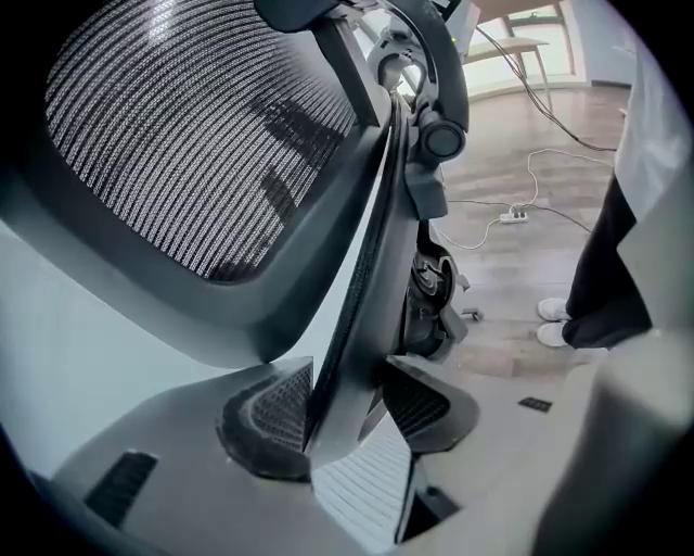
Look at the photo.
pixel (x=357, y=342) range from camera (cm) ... 8.1
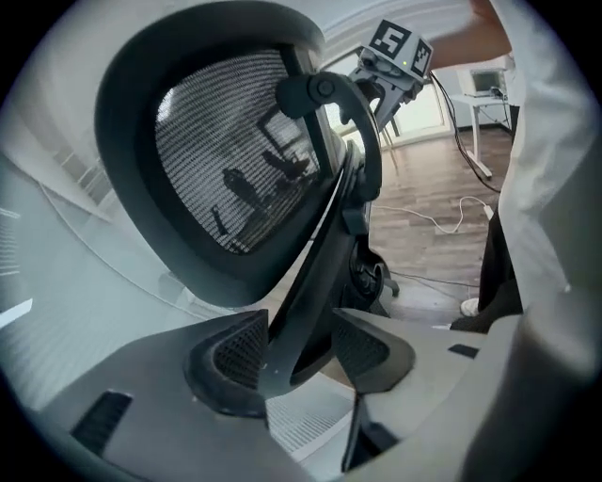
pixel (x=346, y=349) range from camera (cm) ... 7.1
